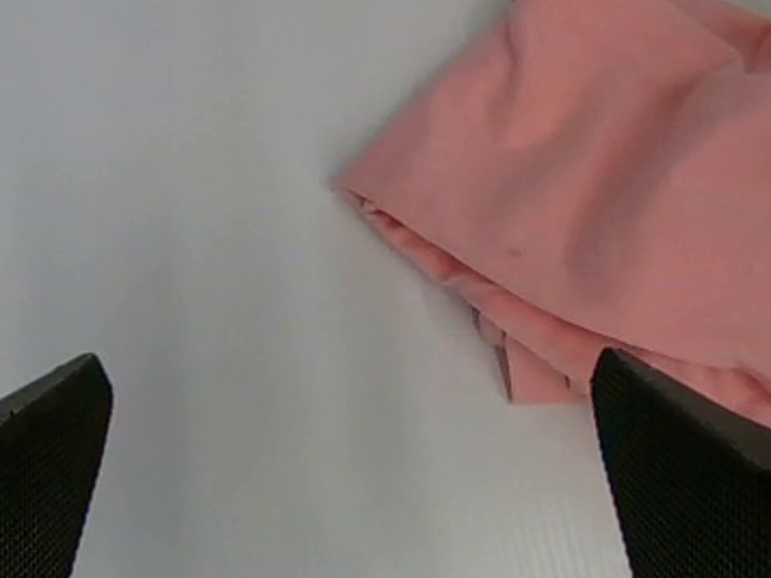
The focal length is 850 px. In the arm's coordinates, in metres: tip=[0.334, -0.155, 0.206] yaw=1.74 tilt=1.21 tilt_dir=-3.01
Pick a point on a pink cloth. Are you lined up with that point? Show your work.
Pink cloth: at (626, 172)
Where the gripper would land if lowered vertically: (296, 475)
Gap right in the image: about 0.127 m
Gap up in the image: about 0.114 m
Image right, in the arm's axes = (cos(yaw), sin(yaw)) = (cos(1.74), sin(1.74)) = (-0.168, 0.986)
Image up, in the arm's axes = (-sin(yaw), cos(yaw)) = (-0.986, -0.168)
Move = gap right * image right + gap up * image up = 0.127 * (-0.168, 0.986) + 0.114 * (-0.986, -0.168) = (-0.134, 0.106) m
New position = tip + move = (0.334, -0.155) + (-0.134, 0.106) = (0.200, -0.049) m
Length of the move = sqrt((-0.134)^2 + 0.106^2) = 0.171 m
Lined up (within 0.02 m)? 0.171 >= 0.02, so no
